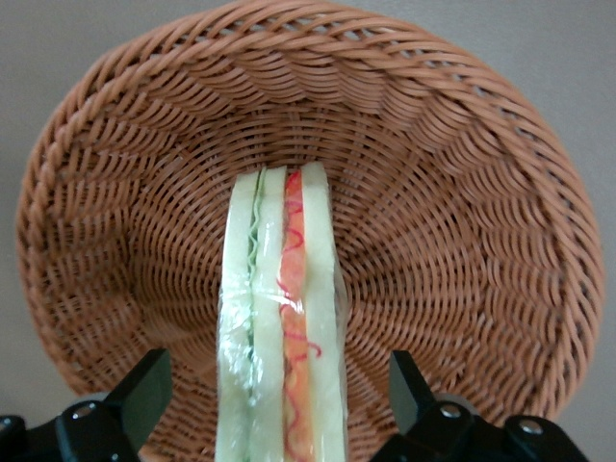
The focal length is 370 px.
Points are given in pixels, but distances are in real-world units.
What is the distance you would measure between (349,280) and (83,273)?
157mm

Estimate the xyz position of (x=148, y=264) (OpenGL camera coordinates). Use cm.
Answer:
(-10.2, -1.8, -23.3)

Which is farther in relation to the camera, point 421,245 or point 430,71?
point 421,245

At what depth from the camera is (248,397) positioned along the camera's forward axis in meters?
0.147

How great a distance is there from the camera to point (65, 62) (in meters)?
0.205

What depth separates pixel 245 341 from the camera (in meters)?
0.153

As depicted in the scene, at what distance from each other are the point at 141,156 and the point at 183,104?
4.2 cm

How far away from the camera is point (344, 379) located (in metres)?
0.160

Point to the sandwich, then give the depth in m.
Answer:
(282, 337), 0.151 m

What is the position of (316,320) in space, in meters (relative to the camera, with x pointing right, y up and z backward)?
(0.002, -0.034, -0.153)

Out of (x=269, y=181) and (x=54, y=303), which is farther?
(x=54, y=303)

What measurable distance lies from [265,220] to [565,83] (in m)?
0.164

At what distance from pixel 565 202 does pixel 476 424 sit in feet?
0.336

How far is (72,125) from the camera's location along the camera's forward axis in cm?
16.1

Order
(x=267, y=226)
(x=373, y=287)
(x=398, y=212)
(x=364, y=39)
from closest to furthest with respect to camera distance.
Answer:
1. (x=364, y=39)
2. (x=267, y=226)
3. (x=398, y=212)
4. (x=373, y=287)

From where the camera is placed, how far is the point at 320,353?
0.494 ft

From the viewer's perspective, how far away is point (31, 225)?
18.4cm

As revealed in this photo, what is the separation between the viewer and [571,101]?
0.187 metres
